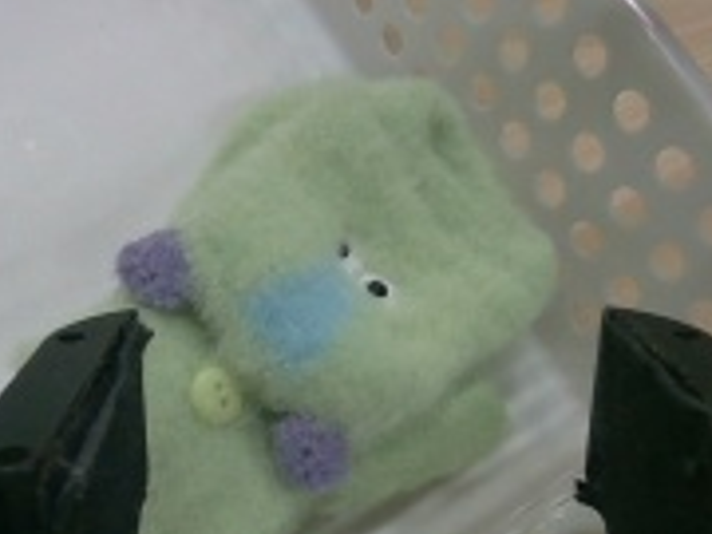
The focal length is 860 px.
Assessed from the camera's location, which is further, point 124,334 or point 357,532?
point 357,532

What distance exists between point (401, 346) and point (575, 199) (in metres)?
0.06

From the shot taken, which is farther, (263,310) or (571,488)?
(571,488)

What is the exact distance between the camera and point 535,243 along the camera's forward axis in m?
0.19

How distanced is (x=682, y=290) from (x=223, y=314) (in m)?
0.10

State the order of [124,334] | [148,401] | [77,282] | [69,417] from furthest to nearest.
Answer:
[77,282]
[148,401]
[124,334]
[69,417]

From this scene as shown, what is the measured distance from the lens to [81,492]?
0.07m

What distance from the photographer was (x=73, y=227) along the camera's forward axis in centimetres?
21.0

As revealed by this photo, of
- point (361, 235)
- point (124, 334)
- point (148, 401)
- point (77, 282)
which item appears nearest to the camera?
point (124, 334)

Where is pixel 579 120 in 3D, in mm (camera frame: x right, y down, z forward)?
(50, -33, 198)

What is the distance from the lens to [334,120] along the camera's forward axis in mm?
179

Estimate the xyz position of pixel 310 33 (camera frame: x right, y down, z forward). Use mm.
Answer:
(-14, -69, 260)

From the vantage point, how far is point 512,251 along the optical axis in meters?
0.19

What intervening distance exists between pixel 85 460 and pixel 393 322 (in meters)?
0.11

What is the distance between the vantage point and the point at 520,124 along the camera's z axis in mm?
213

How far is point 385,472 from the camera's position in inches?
7.03

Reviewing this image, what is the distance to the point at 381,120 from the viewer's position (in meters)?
0.18

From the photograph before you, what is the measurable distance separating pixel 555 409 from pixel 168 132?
127 mm

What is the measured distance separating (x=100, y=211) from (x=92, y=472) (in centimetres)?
14.7

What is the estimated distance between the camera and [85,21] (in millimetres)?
236

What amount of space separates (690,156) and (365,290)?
71mm

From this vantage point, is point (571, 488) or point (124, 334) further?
point (571, 488)

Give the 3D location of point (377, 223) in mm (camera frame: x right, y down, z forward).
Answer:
(4, -9, 185)
